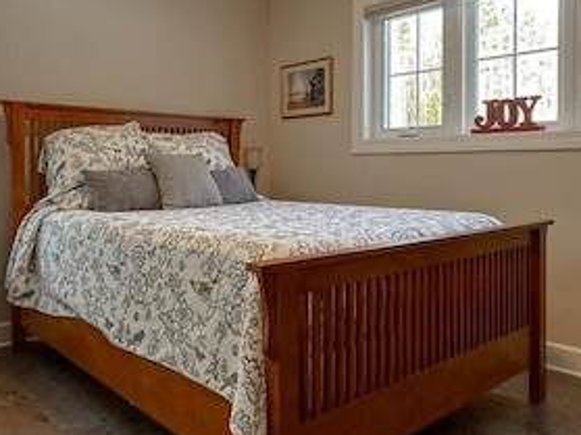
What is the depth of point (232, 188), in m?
3.295
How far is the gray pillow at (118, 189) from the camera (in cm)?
282.8
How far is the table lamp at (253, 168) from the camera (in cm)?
420.3
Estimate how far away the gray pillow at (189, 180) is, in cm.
300.0
